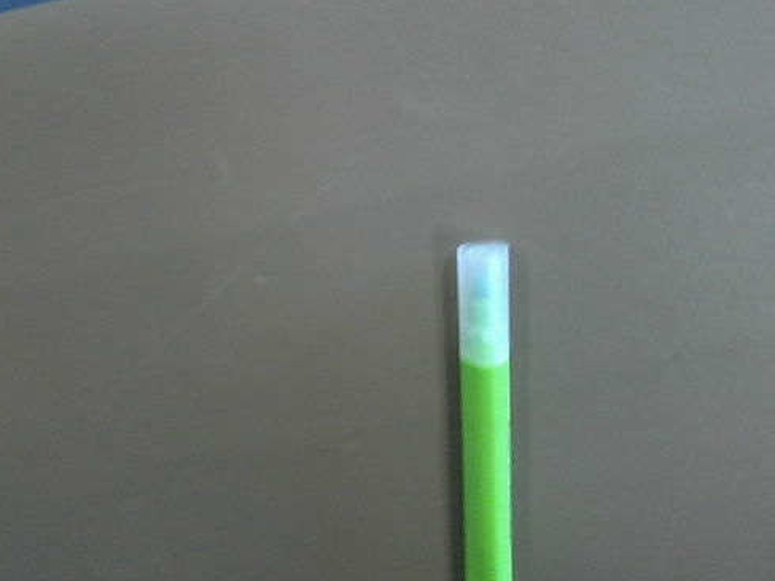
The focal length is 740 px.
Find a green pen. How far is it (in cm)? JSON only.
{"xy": [489, 448], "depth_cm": 24.4}
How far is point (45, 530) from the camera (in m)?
0.25
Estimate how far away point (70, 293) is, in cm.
22.8
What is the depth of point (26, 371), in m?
0.23
